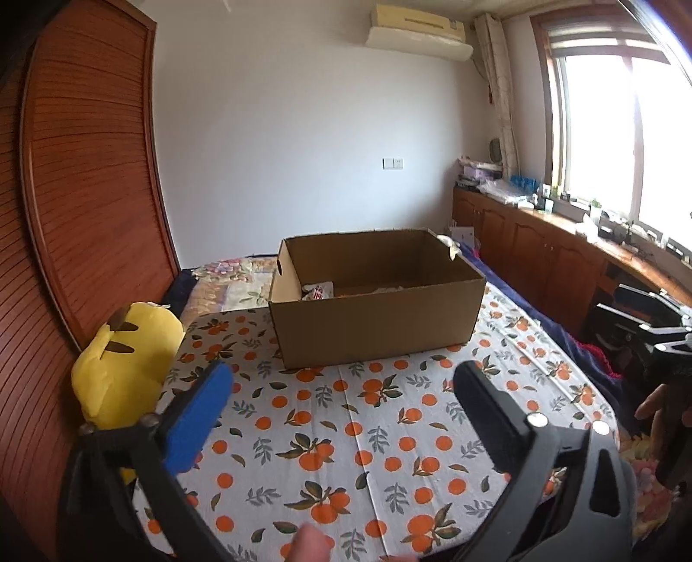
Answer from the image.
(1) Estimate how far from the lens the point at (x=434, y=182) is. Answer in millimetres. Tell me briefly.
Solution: 2102 mm, roughly.
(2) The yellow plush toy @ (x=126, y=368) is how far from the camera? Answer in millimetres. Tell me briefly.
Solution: The camera is 424 mm from the yellow plush toy @ (x=126, y=368).
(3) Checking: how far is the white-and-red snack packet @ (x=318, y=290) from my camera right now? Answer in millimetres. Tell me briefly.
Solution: 545 mm or so.
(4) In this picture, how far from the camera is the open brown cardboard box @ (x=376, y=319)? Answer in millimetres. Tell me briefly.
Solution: I'd estimate 348 mm.
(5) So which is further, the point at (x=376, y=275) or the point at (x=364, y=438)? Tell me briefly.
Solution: Looks like the point at (x=376, y=275).
